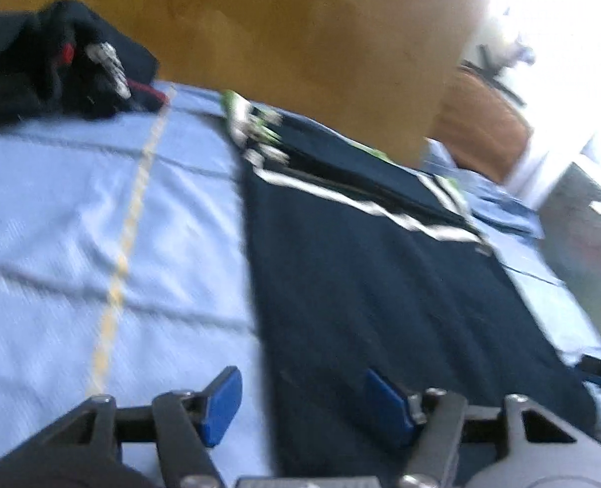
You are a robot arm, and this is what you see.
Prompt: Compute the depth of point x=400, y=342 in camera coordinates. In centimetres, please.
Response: 23.3 centimetres

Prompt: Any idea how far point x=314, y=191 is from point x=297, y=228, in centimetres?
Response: 7.0 centimetres

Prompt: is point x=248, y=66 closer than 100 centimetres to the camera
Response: Yes

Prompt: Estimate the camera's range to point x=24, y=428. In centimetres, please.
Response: 10.2 centimetres

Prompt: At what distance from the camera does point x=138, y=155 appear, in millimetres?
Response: 280 millimetres

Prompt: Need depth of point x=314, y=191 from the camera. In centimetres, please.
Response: 34.0 centimetres

